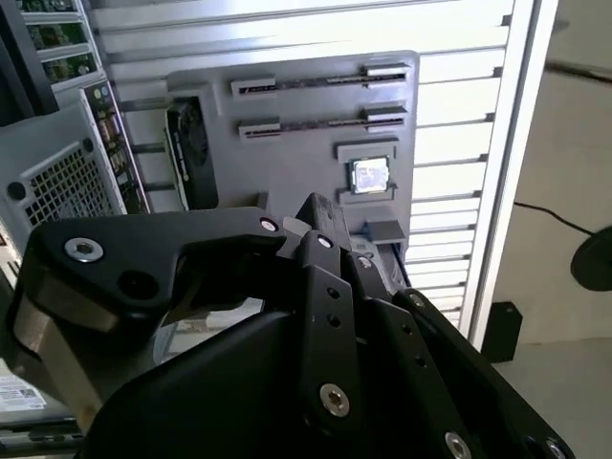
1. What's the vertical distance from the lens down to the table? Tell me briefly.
The camera is at 0.347 m.
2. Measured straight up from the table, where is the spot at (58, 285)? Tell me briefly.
Its height is 0.295 m.
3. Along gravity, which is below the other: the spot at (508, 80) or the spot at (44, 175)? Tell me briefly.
It's the spot at (508, 80).
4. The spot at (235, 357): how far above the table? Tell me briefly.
Its height is 0.297 m.
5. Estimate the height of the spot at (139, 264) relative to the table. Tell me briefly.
Its height is 0.286 m.
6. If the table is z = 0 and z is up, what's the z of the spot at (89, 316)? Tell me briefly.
It's 0.298 m up.
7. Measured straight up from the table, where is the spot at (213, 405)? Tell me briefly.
It's 0.308 m up.
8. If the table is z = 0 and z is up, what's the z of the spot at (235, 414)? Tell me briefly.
Its height is 0.309 m.
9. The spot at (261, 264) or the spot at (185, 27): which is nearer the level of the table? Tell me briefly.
It's the spot at (185, 27).
